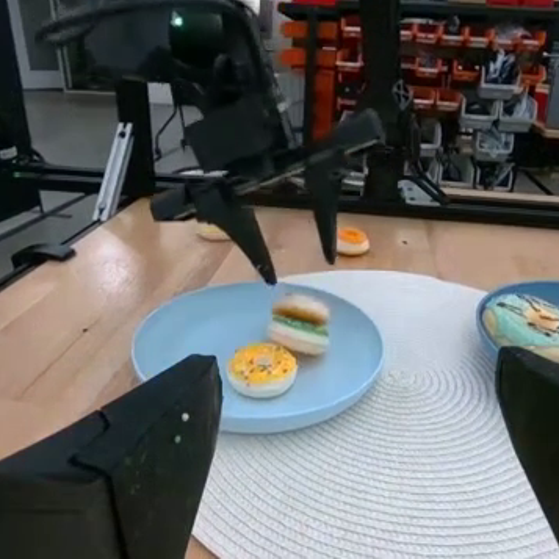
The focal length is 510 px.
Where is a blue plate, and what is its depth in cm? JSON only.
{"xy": [213, 318], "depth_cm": 42.5}
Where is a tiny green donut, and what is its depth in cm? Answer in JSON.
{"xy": [531, 324], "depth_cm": 37.3}
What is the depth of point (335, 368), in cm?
37.2
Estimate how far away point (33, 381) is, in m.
0.357
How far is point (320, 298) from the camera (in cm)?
44.9
